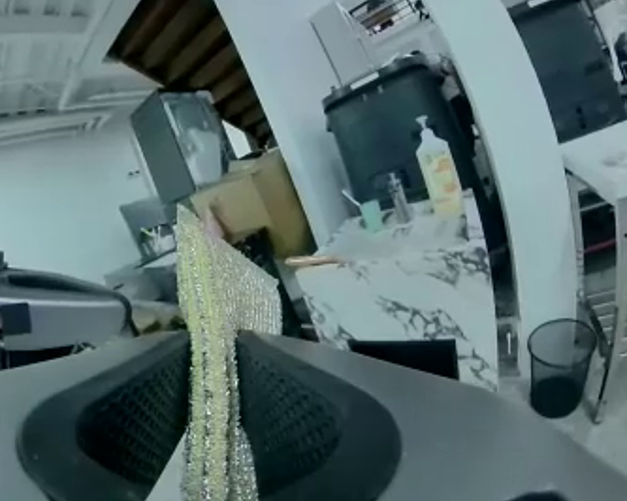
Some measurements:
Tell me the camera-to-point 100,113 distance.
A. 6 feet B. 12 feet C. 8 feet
C.
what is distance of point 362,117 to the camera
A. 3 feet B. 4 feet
B.
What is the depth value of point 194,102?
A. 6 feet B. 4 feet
A.
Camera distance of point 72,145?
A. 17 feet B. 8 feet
B.
